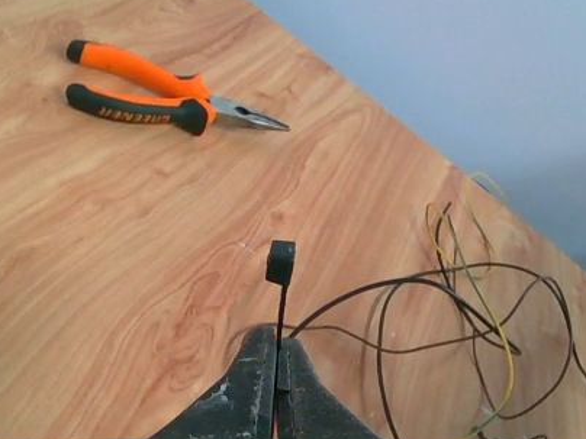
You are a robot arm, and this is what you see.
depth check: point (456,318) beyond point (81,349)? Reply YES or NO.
YES
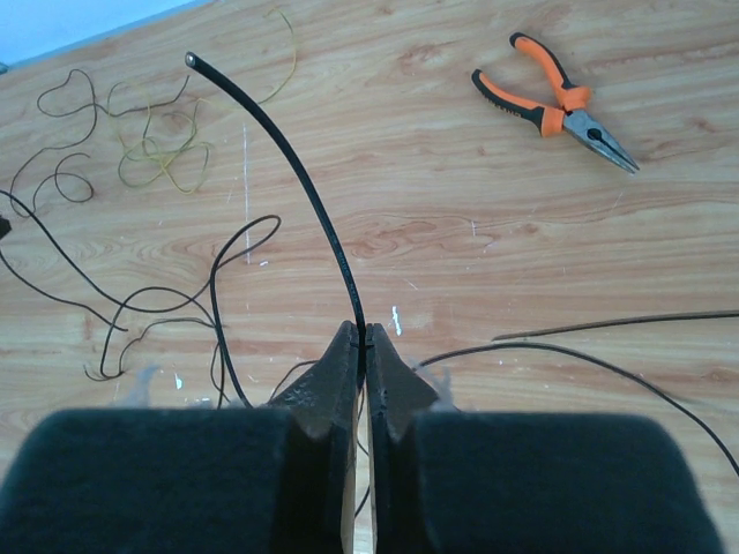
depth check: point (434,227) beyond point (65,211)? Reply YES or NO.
NO
